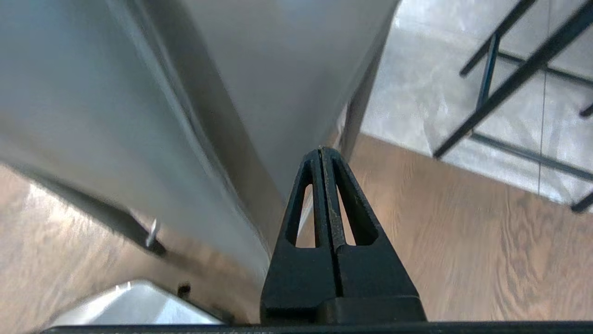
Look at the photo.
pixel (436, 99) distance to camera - 102.5 centimetres.
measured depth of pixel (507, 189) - 87.1 centimetres.
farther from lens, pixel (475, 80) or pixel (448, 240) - Pixel (475, 80).
